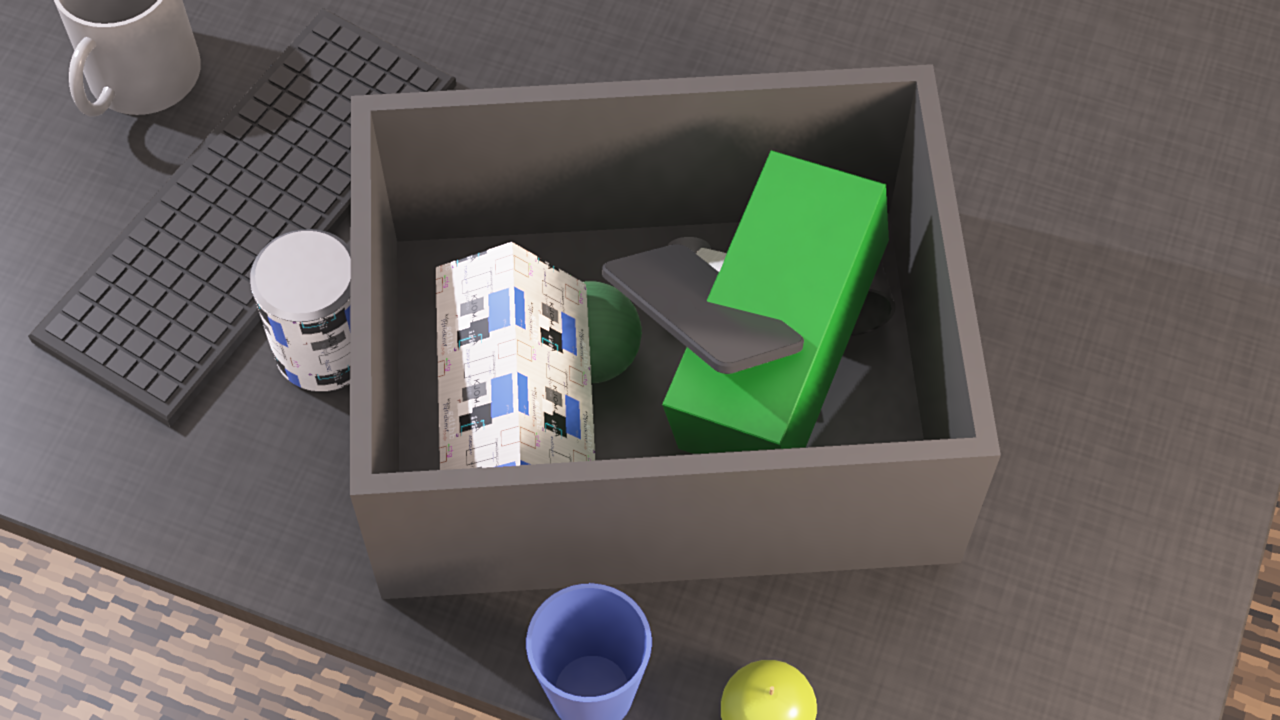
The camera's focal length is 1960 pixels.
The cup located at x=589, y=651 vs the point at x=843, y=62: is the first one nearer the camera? Yes.
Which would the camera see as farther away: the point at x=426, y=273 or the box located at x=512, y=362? The point at x=426, y=273 is further.
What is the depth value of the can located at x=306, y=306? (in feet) Estimated at 4.4 feet.
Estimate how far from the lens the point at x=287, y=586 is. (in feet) 4.4 feet from the camera.
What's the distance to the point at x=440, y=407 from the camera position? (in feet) 4.2 feet or so.
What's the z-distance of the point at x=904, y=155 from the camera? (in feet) Close to 4.6 feet.
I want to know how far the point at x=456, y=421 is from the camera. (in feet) Approximately 4.2 feet.
